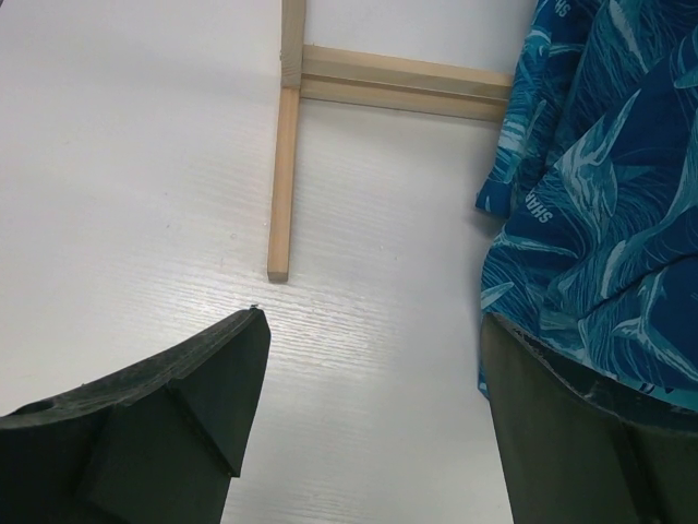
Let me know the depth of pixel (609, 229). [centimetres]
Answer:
22.3 centimetres
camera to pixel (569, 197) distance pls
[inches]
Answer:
9.2 inches
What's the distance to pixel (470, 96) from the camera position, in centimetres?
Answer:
33.3 centimetres
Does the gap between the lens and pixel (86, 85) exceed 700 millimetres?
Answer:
no
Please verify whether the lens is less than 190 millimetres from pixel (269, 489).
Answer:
no
